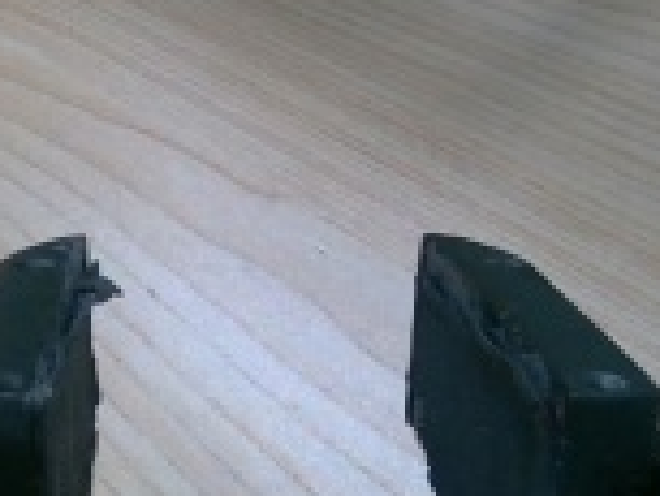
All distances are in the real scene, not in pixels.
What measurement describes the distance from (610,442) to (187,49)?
0.601 feet

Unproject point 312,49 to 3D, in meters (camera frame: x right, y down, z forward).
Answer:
(-0.005, -0.048, 0.231)

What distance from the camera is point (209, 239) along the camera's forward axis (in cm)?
20.5

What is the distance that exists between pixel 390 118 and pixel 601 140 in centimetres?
4.4

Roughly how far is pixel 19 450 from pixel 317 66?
171 millimetres

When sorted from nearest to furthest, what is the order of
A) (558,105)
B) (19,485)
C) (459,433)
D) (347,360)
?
(19,485) < (459,433) < (347,360) < (558,105)

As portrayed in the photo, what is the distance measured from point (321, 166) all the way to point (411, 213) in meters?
0.02

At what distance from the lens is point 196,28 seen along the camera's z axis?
0.24m

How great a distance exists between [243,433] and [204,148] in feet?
0.23

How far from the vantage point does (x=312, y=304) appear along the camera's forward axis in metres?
0.19

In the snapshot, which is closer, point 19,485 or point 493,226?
point 19,485

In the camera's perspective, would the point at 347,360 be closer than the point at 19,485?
No

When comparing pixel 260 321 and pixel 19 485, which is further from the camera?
pixel 260 321

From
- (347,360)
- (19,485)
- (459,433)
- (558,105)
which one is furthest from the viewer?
(558,105)

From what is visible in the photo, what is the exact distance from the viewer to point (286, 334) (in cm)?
19.1

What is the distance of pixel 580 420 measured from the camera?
74mm

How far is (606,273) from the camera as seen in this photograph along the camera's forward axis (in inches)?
7.48

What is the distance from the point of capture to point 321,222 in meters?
0.20

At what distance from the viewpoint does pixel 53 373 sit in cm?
7.5

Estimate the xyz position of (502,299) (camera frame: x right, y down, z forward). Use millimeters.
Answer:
(15, 5, 88)

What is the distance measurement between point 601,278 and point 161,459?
91 mm

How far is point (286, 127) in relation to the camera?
21.9 centimetres

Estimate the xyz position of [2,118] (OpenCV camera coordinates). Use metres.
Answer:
(-0.085, -0.034, 0.233)
